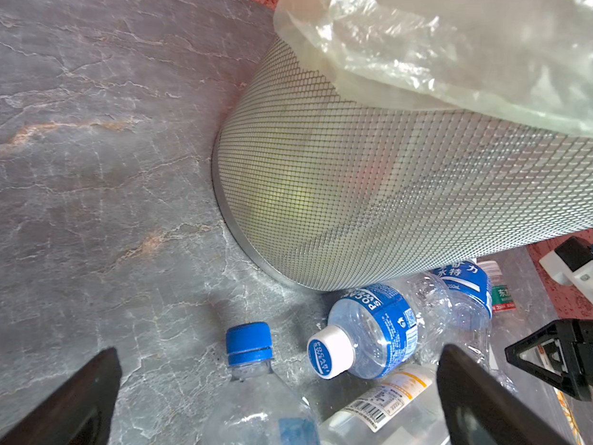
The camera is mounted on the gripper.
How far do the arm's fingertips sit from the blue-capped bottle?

Roughly 124 mm

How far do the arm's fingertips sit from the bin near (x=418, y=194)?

Roughly 116 mm

